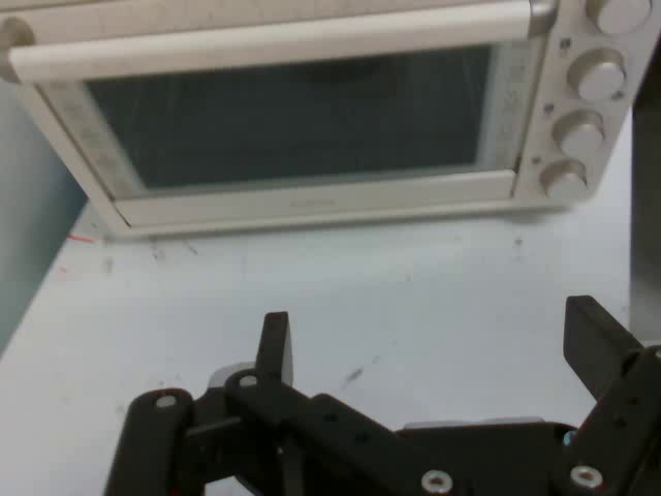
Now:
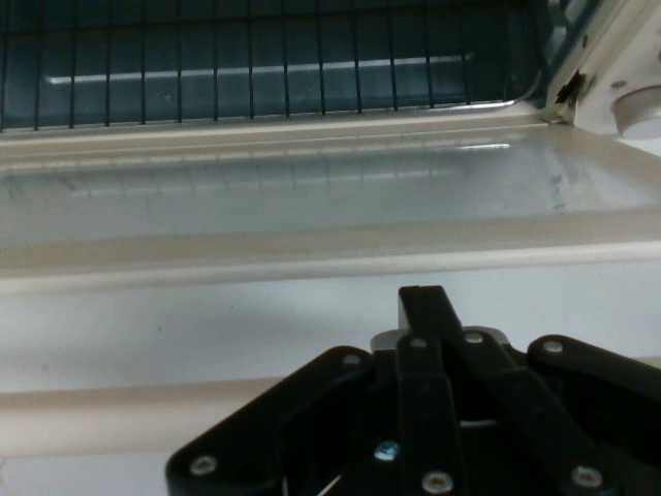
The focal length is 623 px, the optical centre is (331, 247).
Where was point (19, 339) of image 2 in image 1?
[155, 340]
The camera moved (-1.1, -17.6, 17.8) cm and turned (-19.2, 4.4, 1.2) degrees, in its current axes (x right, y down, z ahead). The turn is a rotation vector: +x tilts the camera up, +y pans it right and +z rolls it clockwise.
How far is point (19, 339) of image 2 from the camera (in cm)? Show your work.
In image 1: (155, 340)
Lens distortion: small
Without the rotation = (155, 340) rotated by (19.2, -4.4, -1.2) degrees = (100, 133)
Parallax in y = 133 - 339 = -206 px
Pixels from centre = 133 - 247 = -114 px
Depth = (focal length × move down - pixels from centre × move ahead) / parallax = (623 × (-17.6) - (-114) × 17.8) / (-206) = (-10964.8 - (-2029.2)) / (-206) = -8935.6 / (-206) = 43.4 cm
